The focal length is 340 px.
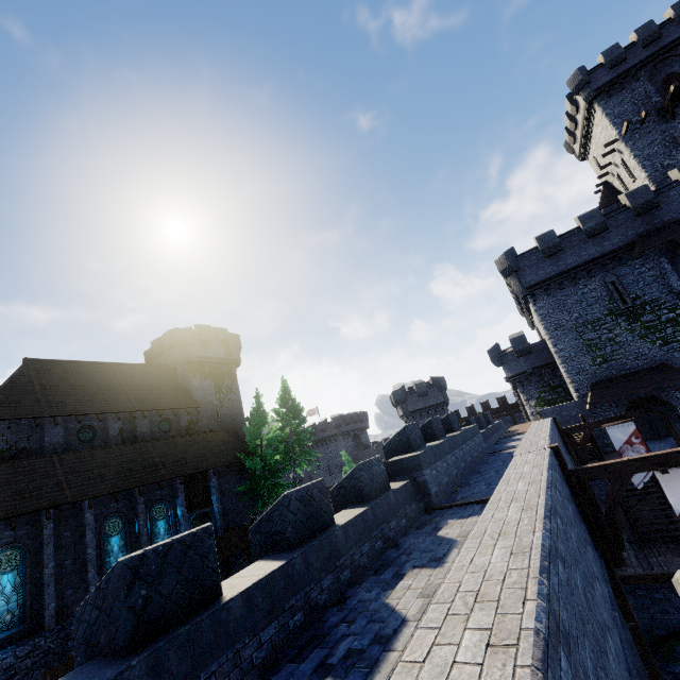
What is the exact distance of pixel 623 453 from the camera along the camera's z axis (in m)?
15.6

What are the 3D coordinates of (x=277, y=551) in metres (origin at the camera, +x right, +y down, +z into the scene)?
(-1.18, 4.04, 6.47)

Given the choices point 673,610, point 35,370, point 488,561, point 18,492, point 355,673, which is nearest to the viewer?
point 488,561

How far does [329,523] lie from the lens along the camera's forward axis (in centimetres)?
727

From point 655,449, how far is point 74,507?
38.6 meters

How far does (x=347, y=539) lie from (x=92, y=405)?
26860 millimetres

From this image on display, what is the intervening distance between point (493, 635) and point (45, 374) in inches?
1315

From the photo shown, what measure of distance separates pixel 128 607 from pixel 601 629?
5.90 meters

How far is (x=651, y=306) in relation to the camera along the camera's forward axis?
23609mm

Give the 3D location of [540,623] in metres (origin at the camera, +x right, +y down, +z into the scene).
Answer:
(1.45, 2.04, 2.46)

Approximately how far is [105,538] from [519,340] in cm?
3485

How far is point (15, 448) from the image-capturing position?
2158cm

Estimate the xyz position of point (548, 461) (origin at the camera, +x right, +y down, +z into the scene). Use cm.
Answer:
(463, 270, 754)

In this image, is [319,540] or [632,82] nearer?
[319,540]

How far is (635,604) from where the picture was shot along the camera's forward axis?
1505cm

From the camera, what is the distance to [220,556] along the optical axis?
75.9 ft

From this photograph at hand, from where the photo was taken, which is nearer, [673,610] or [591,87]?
[673,610]

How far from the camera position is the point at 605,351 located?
24.7 metres

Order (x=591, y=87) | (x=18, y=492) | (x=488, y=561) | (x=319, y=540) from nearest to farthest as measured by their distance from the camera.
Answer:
1. (x=488, y=561)
2. (x=319, y=540)
3. (x=18, y=492)
4. (x=591, y=87)

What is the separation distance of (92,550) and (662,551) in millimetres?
29969

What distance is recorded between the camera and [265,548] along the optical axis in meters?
6.68

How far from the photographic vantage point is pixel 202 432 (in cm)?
3278

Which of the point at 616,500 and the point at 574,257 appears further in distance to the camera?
the point at 574,257
